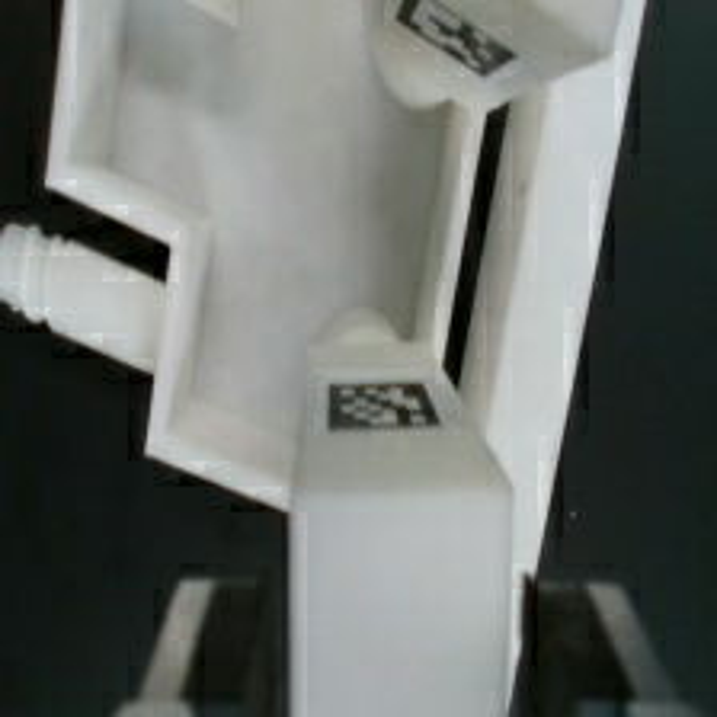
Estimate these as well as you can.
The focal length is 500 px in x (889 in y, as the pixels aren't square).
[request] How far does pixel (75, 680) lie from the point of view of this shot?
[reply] 6.5 in
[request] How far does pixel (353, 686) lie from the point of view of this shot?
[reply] 2.6 in
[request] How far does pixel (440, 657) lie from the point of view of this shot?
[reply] 2.6 in
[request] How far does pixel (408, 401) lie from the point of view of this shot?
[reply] 3.4 in
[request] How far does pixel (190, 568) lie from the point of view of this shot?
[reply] 6.5 in
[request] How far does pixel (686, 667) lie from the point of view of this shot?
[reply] 7.1 in
